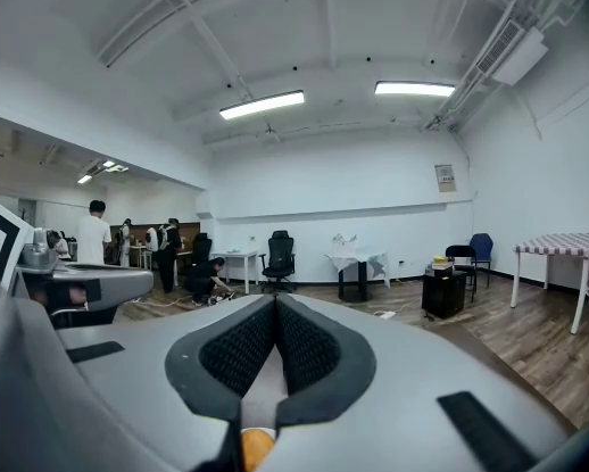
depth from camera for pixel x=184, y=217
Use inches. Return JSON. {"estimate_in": 163.7}
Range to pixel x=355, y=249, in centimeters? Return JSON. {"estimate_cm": 276.4}
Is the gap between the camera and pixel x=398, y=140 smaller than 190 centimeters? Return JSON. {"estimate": false}
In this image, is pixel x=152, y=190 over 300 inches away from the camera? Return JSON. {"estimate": false}
